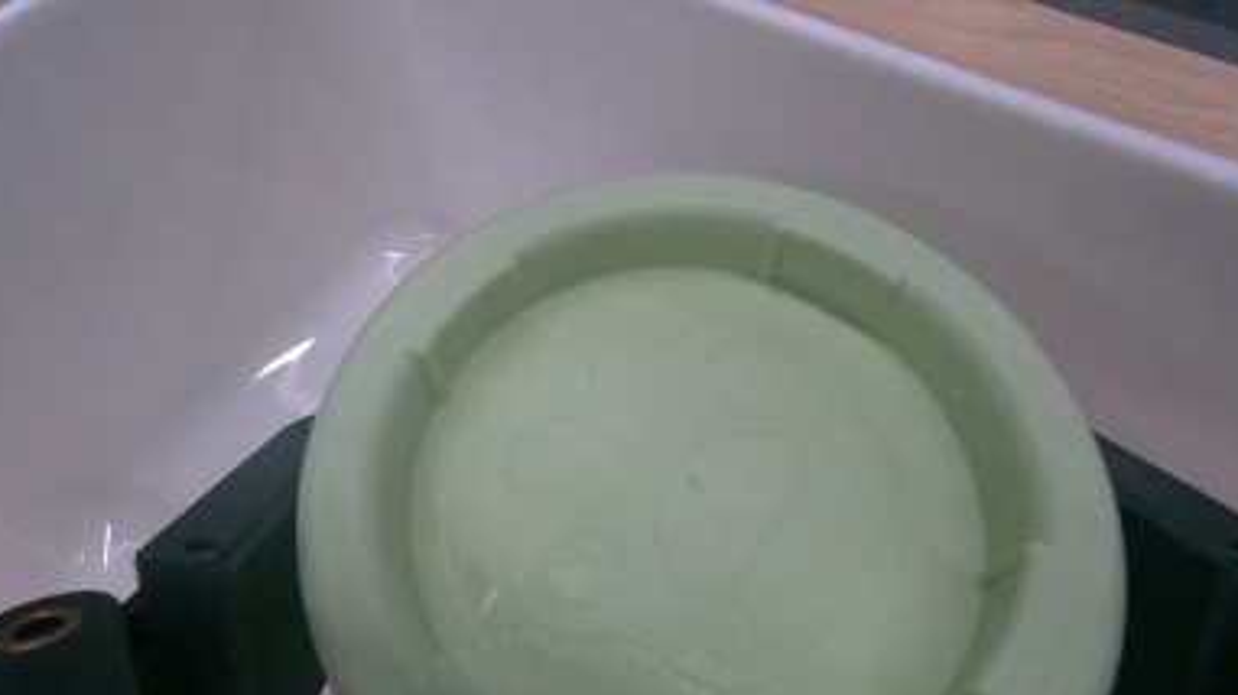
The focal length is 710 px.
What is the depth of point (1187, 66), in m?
0.23
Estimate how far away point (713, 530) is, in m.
0.07
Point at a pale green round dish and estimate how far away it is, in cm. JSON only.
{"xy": [713, 540], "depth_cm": 7.0}
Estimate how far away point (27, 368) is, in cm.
13.5
